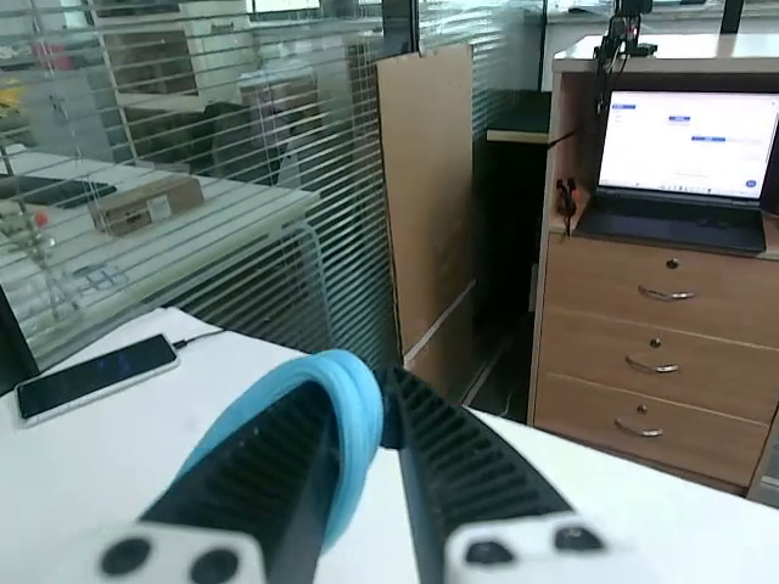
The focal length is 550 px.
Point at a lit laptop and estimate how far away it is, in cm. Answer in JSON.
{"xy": [687, 157], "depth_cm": 117.1}
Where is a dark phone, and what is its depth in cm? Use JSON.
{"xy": [99, 372], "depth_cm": 63.9}
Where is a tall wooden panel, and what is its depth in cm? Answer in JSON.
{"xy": [427, 196], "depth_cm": 133.2}
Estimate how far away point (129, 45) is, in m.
0.712
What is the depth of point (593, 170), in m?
1.277
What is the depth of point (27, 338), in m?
0.672
